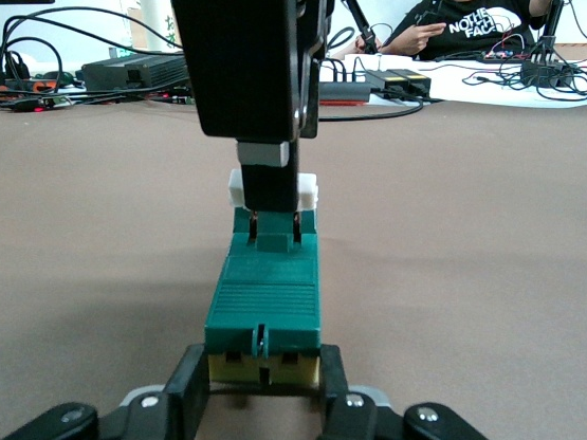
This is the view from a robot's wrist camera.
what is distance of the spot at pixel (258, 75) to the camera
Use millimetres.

126 mm

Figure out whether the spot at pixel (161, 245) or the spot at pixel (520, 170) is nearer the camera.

the spot at pixel (161, 245)

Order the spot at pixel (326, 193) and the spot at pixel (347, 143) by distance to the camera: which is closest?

the spot at pixel (326, 193)

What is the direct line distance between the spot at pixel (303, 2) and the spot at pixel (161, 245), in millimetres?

173 mm

